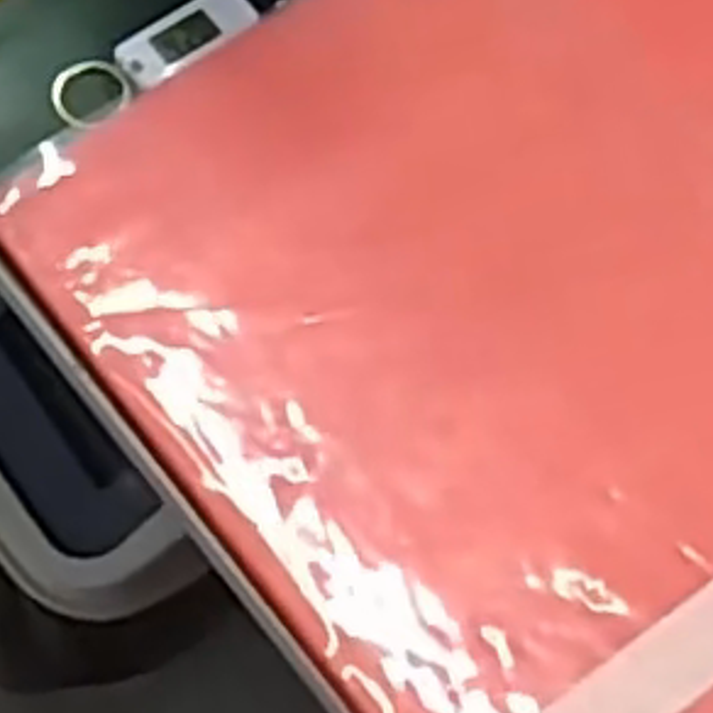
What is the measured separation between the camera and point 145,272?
41.2cm

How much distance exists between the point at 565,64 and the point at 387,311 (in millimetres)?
103

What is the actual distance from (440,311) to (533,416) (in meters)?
0.039

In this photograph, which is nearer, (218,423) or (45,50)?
(218,423)

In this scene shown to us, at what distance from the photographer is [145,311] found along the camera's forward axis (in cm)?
40.6

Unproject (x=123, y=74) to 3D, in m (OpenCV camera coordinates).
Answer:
(-0.073, -0.089, 0.433)

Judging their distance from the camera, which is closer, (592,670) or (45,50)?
(592,670)

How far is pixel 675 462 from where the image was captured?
1.334ft

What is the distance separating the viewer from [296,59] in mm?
439

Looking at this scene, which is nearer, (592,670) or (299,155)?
(592,670)

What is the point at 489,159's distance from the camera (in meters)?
0.430

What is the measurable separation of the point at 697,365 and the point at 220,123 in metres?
0.157

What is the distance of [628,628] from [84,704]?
2.347 ft

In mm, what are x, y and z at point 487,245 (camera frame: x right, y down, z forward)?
(38, -33, 420)

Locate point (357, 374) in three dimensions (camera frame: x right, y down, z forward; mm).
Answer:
(0, 5, 405)

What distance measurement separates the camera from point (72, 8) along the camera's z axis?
444 mm

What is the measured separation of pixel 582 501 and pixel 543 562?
2.1 cm

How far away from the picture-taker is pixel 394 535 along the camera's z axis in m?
0.391

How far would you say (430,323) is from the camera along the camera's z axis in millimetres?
411

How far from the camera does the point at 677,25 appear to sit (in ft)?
1.507

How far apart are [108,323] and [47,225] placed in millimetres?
38
